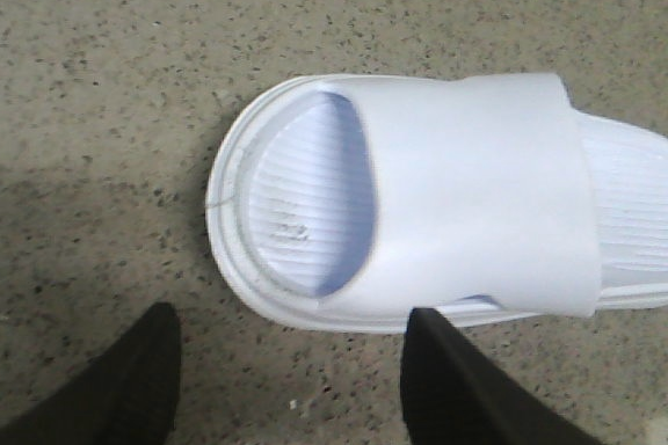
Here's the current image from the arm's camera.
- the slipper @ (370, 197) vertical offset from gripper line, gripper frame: Up by 0.2 centimetres.
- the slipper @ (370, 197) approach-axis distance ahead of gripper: 7.5 centimetres.
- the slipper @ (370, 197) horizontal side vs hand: Right.
